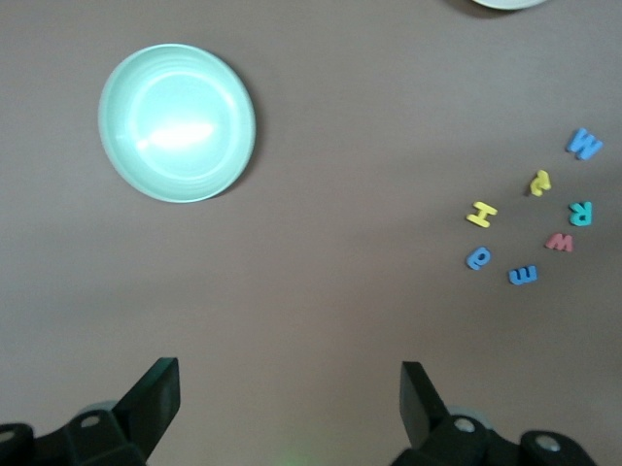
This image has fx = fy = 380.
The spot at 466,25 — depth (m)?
0.485m
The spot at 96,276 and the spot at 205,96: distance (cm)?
31.2cm
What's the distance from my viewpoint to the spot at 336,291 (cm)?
57.0cm
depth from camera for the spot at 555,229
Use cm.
55.0cm
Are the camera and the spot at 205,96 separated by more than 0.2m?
yep
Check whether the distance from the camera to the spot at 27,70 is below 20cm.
nope
